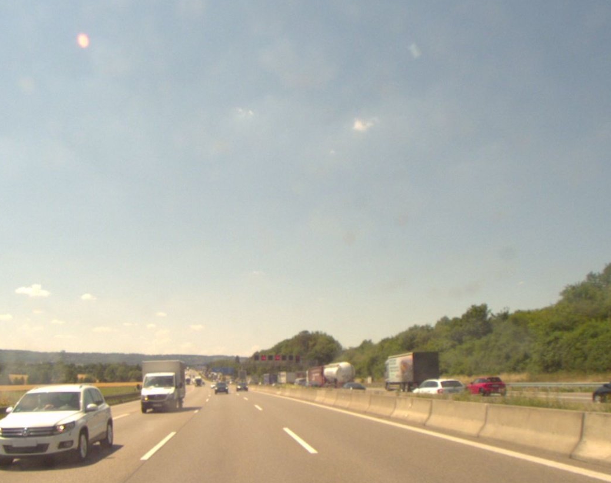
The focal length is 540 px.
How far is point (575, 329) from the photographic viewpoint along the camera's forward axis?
61.9 metres

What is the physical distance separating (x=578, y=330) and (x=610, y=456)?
58334mm

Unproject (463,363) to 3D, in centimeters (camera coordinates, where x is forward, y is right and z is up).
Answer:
(8182, 2297, -1850)

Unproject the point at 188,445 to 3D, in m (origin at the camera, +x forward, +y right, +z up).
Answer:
(13.05, -3.10, -5.27)

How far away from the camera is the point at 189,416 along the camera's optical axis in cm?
2406

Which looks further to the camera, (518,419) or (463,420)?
(463,420)

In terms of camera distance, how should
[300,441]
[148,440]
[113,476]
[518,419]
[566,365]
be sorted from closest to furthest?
1. [113,476]
2. [518,419]
3. [300,441]
4. [148,440]
5. [566,365]

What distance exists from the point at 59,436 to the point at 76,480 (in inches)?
52.6

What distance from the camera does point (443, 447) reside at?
38.6 ft

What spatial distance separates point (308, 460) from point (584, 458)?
187 inches

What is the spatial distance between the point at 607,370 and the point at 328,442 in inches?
1993

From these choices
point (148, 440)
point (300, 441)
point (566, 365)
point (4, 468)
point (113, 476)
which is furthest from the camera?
point (566, 365)

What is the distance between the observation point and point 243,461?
398 inches

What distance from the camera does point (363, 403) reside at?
77.8ft

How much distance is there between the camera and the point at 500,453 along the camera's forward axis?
35.9 ft

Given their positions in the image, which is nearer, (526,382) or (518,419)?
(518,419)

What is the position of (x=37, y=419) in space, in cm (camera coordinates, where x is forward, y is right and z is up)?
(991, -554, -352)

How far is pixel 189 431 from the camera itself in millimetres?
16904

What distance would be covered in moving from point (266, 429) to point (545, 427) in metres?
9.21

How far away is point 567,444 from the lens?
9.63 meters

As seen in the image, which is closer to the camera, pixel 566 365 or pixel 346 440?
pixel 346 440

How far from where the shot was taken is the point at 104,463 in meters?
10.2

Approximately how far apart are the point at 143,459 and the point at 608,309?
70.0 m
